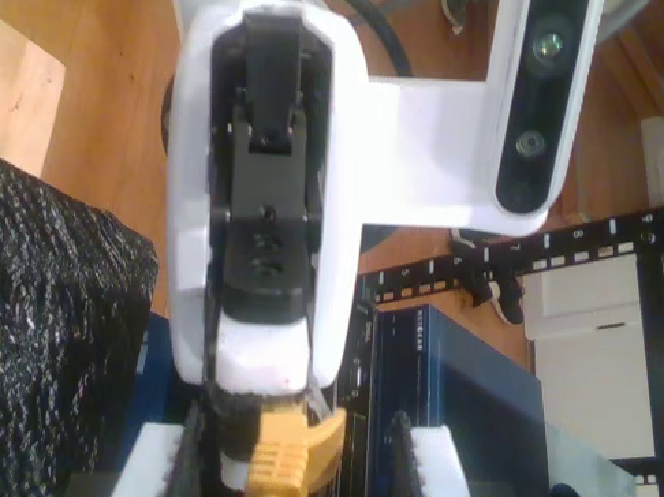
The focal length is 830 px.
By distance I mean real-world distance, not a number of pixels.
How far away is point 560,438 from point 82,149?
4.181 feet

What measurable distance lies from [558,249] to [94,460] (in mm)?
371

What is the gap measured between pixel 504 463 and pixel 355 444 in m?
0.146

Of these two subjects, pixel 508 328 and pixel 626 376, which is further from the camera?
pixel 508 328

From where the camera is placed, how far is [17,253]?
579 mm

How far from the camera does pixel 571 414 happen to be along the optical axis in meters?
3.271

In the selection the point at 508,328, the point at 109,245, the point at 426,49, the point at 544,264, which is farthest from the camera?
the point at 508,328

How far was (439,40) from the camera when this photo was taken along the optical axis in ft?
10.828

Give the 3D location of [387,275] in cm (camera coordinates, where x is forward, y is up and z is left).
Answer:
(65.4, -2.1, -4.3)

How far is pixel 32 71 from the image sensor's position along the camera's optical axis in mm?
758

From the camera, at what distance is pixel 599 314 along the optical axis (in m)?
3.461

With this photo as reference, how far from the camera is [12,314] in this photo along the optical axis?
1.865 ft

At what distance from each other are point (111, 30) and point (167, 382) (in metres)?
1.396

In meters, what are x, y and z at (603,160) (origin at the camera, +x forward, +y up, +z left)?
(3.756, 0.389, -1.197)

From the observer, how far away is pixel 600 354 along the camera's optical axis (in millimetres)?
3332

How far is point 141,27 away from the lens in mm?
2022

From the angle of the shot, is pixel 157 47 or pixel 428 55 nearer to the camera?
pixel 157 47

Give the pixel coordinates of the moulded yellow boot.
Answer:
(287,449)
